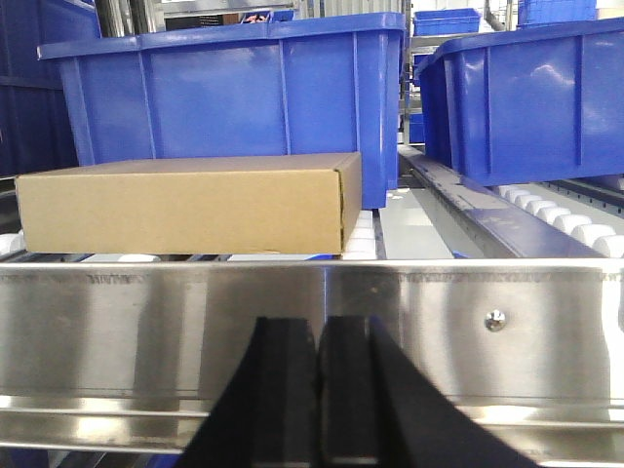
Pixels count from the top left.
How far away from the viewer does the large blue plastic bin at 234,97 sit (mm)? Roughly 467 millimeters from the viewpoint.
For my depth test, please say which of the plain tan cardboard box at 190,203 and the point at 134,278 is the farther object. the plain tan cardboard box at 190,203
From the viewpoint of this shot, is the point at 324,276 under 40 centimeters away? yes
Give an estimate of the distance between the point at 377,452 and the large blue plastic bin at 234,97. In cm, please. The distance is about 43.1 centimeters.
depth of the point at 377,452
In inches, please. Roughly 2.9 inches.
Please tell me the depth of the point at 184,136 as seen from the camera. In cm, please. Somewhere near 48.4 centimeters.
